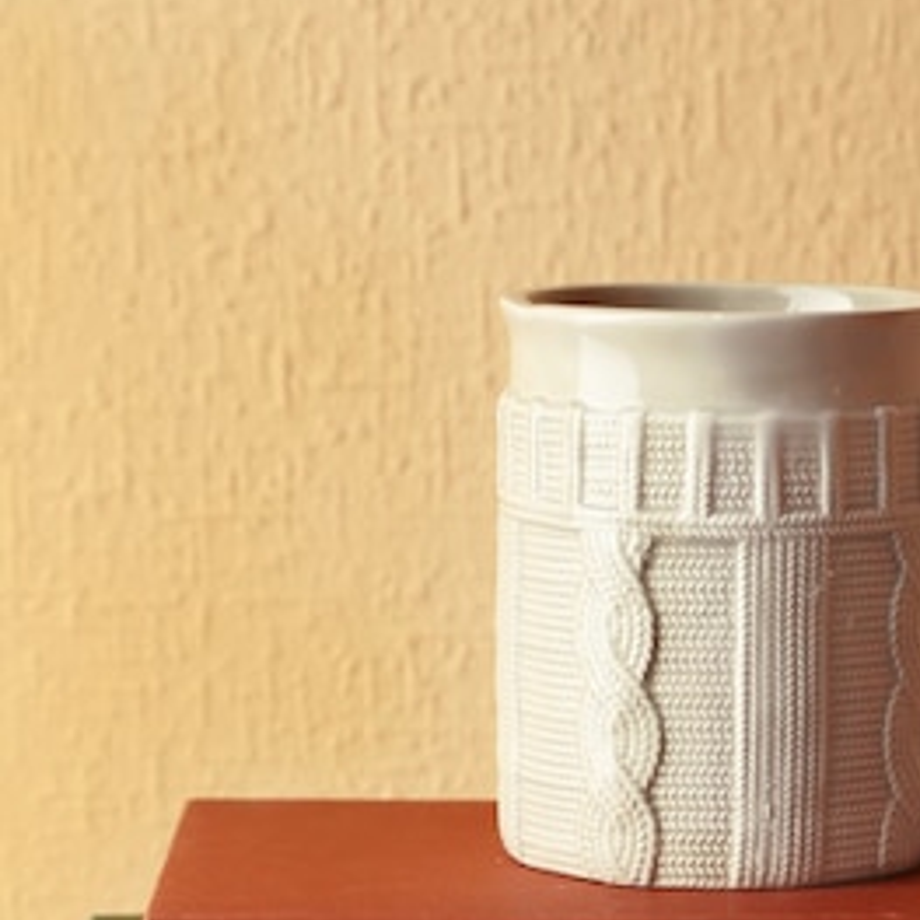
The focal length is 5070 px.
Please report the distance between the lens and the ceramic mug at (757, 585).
85.4 cm
